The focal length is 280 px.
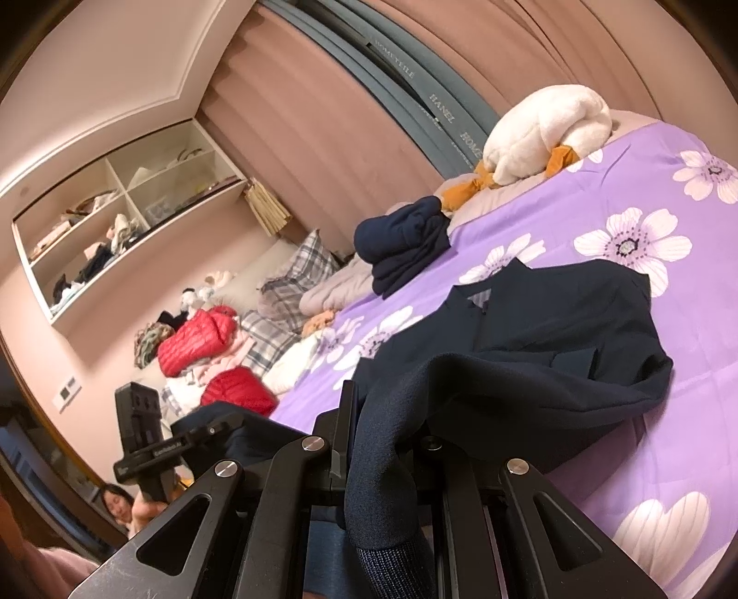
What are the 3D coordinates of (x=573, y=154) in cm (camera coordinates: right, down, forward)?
(53.6, -42.6, 50.7)

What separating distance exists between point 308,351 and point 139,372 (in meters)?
1.038

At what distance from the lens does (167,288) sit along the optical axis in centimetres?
143.1

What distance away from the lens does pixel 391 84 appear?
107.2cm

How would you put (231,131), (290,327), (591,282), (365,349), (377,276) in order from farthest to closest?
(231,131), (290,327), (377,276), (365,349), (591,282)

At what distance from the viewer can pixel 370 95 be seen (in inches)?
45.38

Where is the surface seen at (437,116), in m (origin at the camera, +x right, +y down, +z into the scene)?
(0.345, -1.004, 1.143)

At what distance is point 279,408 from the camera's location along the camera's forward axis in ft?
2.623

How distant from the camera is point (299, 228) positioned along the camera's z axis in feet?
6.393

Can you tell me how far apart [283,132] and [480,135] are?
3.881ft

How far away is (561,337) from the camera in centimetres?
27.9

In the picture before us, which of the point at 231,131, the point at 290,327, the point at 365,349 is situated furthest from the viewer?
the point at 231,131

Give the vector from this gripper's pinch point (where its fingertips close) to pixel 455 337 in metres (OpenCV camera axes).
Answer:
(0.149, -0.002, 0.341)

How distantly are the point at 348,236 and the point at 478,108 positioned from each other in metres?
1.146

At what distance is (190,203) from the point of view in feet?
4.762

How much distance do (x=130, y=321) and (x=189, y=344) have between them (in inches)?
25.69

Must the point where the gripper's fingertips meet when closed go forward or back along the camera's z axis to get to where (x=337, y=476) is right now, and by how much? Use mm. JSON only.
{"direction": "back", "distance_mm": 59}

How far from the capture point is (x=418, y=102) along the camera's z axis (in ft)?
3.693

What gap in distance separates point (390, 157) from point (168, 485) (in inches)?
63.69

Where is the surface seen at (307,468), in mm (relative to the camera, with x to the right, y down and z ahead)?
(-17, 43, 72)

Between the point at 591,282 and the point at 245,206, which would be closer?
the point at 591,282

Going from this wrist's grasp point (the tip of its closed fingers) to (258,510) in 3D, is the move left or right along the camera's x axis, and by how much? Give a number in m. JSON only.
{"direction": "left", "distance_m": 0.026}

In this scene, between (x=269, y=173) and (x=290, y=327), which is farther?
(x=269, y=173)

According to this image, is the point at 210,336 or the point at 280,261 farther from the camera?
the point at 280,261

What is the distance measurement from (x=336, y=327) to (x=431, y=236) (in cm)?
47.4

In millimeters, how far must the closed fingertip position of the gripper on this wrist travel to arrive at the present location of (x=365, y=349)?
597

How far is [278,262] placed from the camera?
1.813m
